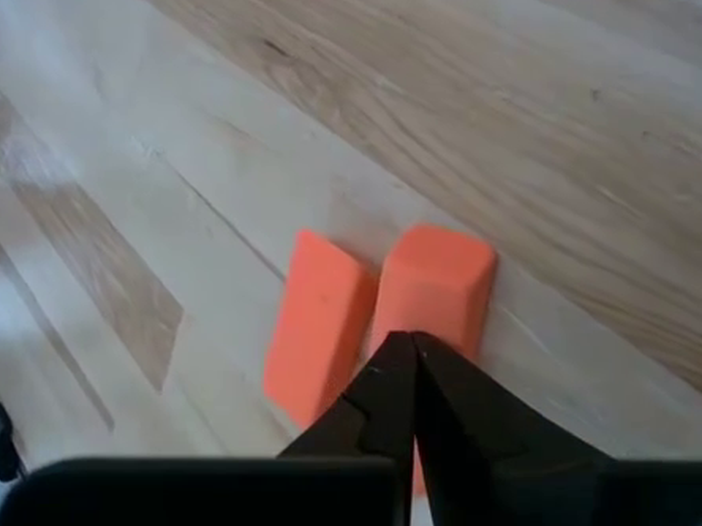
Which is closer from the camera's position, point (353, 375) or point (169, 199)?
point (353, 375)

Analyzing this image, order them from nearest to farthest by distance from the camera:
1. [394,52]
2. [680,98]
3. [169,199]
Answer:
[680,98]
[394,52]
[169,199]

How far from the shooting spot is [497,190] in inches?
3.25

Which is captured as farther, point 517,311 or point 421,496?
point 421,496

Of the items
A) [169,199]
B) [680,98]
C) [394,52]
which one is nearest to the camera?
[680,98]

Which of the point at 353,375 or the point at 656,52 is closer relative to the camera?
the point at 656,52

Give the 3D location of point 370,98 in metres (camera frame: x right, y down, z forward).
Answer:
(0.004, -0.030, 0.092)

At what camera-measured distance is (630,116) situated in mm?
69

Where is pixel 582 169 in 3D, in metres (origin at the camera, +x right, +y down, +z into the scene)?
(0.034, -0.014, 0.074)

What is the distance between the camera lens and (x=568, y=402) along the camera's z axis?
0.078 meters

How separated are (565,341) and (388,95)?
51mm

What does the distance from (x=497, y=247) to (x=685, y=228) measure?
2.6 cm

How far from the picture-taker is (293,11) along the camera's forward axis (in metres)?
0.100

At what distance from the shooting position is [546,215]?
7.8 centimetres

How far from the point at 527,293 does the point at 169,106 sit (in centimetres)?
9.5

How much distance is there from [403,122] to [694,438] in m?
0.065

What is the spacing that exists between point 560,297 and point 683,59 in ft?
0.118

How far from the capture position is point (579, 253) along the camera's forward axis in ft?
0.250

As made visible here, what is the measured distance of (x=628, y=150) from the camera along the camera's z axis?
2.76 inches

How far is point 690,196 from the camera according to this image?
2.62 inches

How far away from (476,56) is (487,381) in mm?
51

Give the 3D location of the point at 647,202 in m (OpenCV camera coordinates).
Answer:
(0.041, -0.008, 0.070)

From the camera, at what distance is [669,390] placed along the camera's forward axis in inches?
2.73
